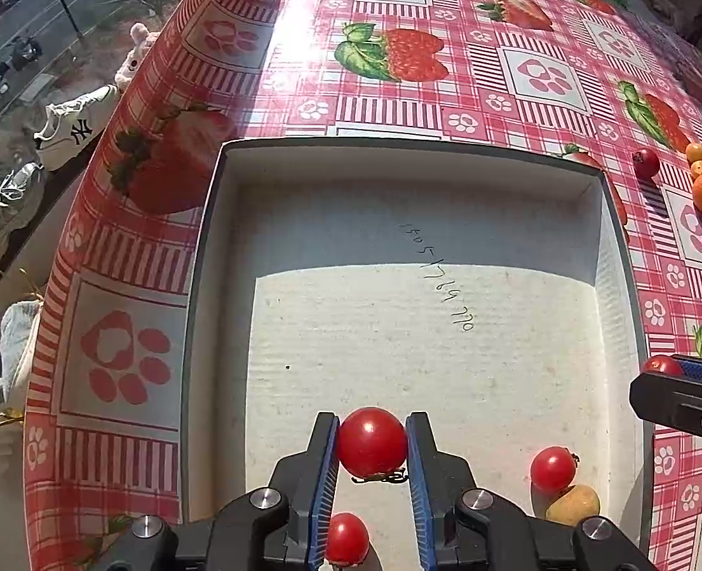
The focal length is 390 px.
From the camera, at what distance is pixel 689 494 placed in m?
0.152

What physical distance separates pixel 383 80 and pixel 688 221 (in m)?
0.262

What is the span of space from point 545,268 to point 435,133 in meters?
0.109

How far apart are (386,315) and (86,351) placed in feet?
0.482

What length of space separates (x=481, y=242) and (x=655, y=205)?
164 millimetres

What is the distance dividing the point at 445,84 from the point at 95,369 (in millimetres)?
282

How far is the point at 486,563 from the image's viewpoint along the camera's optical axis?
0.059 metres

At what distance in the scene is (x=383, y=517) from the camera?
154 mm

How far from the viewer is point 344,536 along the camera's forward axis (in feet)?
0.445

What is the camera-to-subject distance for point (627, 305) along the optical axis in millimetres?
163

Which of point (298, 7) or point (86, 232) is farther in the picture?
point (298, 7)

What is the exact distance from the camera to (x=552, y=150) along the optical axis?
236 millimetres

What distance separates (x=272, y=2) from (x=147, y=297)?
0.290 m

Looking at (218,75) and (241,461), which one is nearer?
(241,461)

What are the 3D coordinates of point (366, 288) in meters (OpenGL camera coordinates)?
(0.007, -0.002, -0.192)

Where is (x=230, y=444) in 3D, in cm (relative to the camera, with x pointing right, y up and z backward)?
(-5.7, -7.2, -16.5)

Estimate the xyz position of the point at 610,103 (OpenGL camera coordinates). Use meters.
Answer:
(0.224, 0.168, -0.264)

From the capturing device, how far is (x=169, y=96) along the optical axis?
0.694 ft

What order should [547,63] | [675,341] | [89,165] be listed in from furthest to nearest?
1. [547,63]
2. [675,341]
3. [89,165]

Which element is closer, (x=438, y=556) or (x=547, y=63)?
(x=438, y=556)

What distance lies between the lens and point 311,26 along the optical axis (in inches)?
10.95

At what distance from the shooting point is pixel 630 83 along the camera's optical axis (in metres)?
0.279

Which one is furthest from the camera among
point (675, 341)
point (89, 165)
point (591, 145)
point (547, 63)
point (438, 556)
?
point (547, 63)
